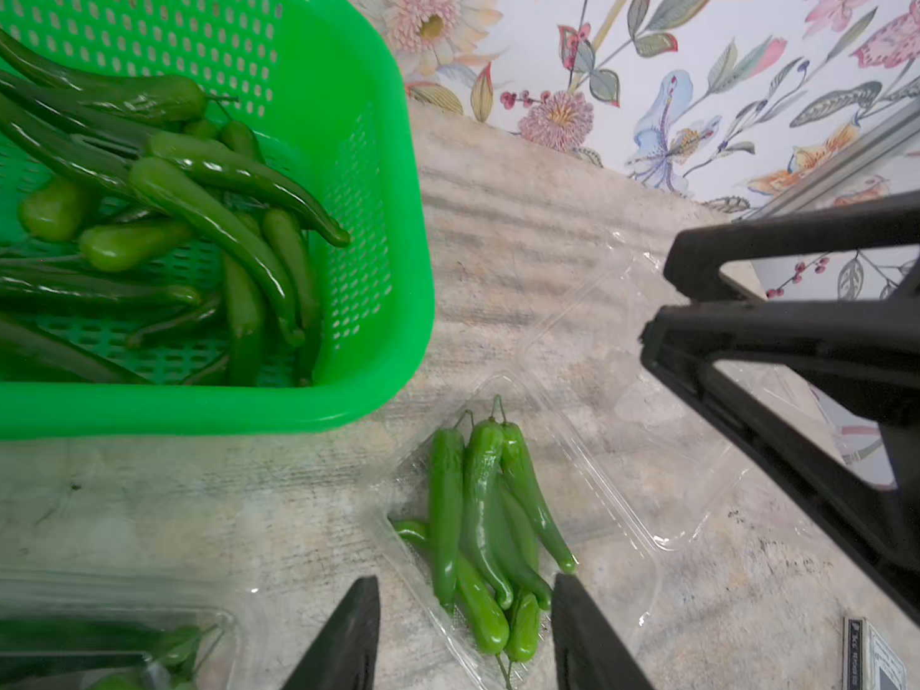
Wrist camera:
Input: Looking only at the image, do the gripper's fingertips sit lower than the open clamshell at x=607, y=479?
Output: yes
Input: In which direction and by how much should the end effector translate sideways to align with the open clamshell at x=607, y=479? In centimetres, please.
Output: 11.6 cm to the right
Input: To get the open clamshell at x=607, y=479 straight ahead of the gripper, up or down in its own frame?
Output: down
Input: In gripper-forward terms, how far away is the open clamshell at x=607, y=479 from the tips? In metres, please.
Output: about 0.209 m
